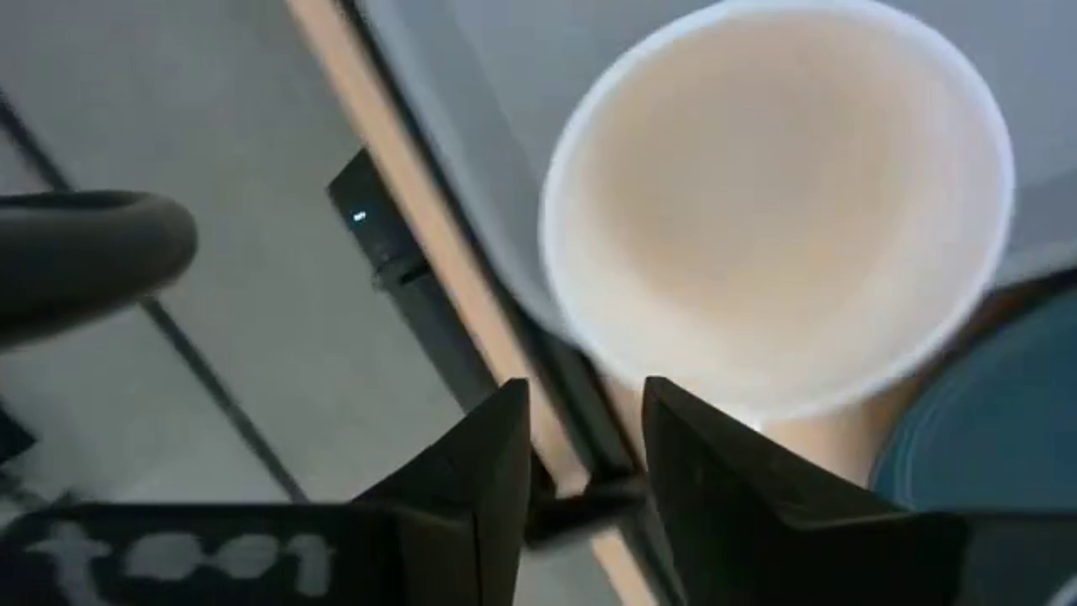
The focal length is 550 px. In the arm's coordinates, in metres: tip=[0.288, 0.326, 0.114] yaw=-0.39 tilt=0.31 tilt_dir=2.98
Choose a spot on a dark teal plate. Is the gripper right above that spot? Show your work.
Dark teal plate: at (981, 448)
Spot straight below the gripper: (603, 376)
Offset right in the image ≈ 0.123 m
Offset up in the image ≈ -0.064 m
Image right, in the arm's axes = (cos(yaw), sin(yaw)) = (cos(-0.39), sin(-0.39)) = (0.925, -0.380)
Image up, in the arm's axes = (-sin(yaw), cos(yaw)) = (0.380, 0.925)
Move = offset right × image right + offset up × image up = 0.123 × (0.925, -0.380) + (-0.064) × (0.380, 0.925) = (0.089, -0.106) m
Goal = tip + move = (0.288, 0.326) + (0.089, -0.106) = (0.377, 0.220) m
Distance to move = √(0.089² + (-0.106)²) = 0.138 m
Lined up (within 0.02 m)? 0.138 ≥ 0.02, so no
